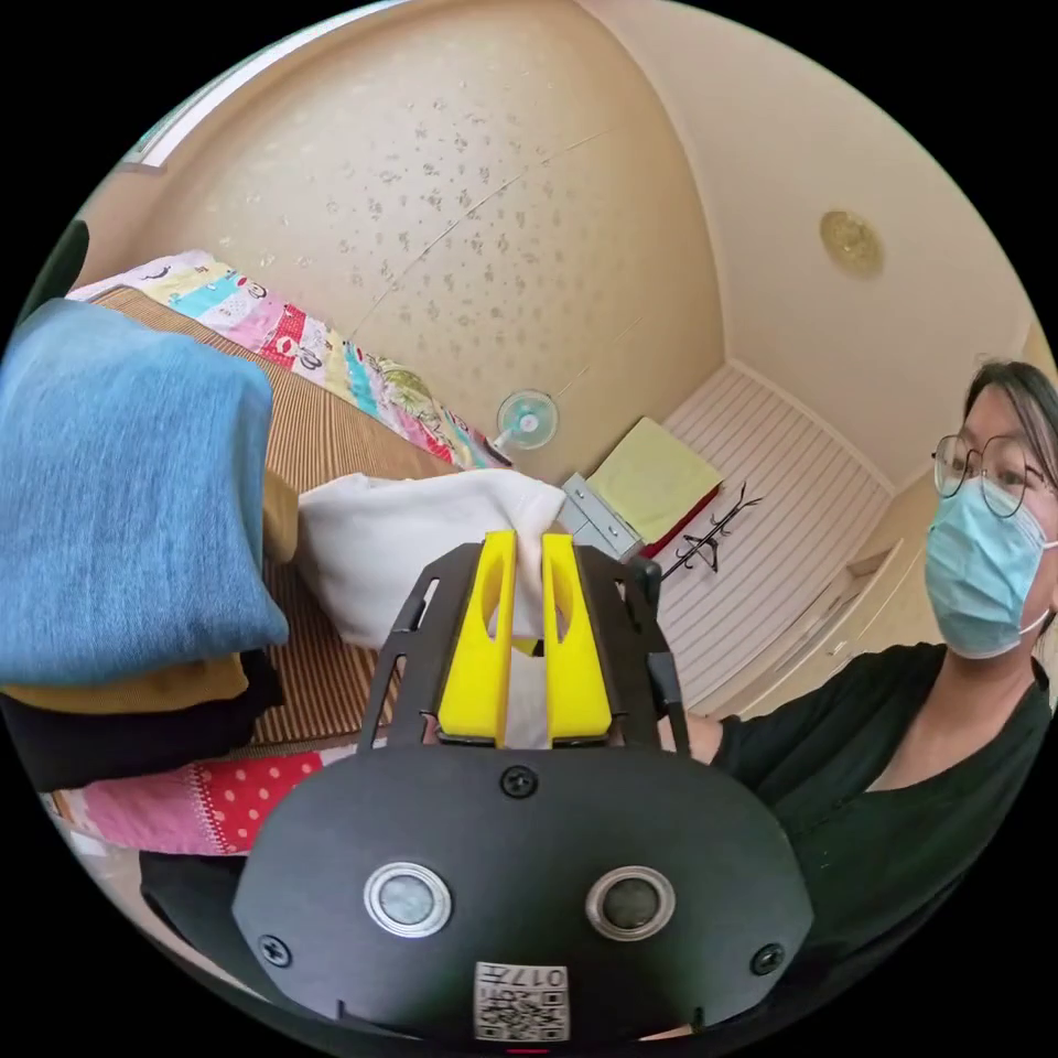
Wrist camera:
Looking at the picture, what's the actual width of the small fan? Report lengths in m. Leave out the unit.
0.3
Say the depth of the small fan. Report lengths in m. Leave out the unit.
1.7
